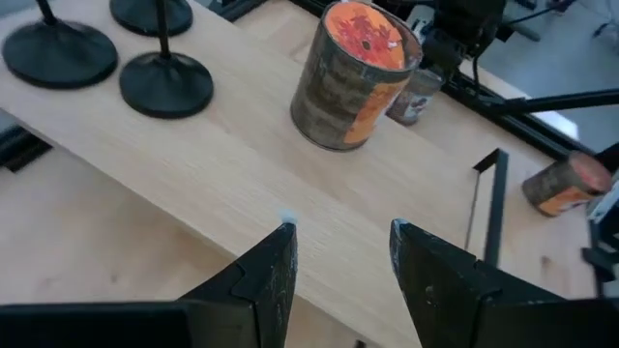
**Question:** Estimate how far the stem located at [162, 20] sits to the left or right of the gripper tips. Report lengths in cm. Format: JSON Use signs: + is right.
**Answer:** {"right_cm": -10.8}

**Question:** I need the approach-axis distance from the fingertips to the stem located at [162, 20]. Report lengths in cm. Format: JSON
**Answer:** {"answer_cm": 12.6}

